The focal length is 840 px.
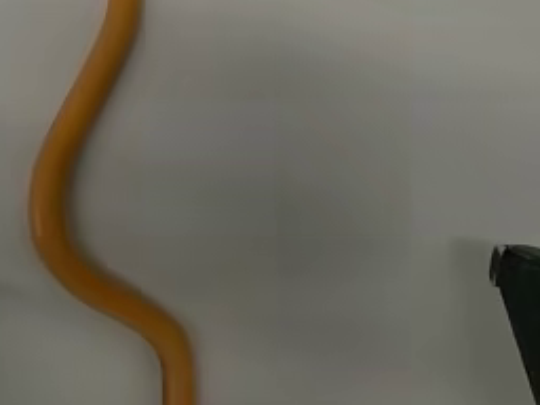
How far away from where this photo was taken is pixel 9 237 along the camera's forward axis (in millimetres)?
103

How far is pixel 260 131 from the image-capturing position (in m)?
0.12

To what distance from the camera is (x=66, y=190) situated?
106mm

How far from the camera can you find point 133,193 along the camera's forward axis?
0.11 metres

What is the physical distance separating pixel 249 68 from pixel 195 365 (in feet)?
0.14

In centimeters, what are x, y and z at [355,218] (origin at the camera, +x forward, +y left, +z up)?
(11.8, -1.1, -0.2)

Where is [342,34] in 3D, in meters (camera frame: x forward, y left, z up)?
(0.121, -0.010, 0.024)

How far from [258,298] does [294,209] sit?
0.52 inches

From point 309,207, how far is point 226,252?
0.01 metres

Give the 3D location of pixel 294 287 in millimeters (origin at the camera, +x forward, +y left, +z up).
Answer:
(114, -3, -12)

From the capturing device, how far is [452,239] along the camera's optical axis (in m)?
0.12

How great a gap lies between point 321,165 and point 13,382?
5.1 cm

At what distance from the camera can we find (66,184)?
0.347 ft

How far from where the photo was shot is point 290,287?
11.4cm

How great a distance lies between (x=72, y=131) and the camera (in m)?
0.10

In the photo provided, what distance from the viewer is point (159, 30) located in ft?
0.37
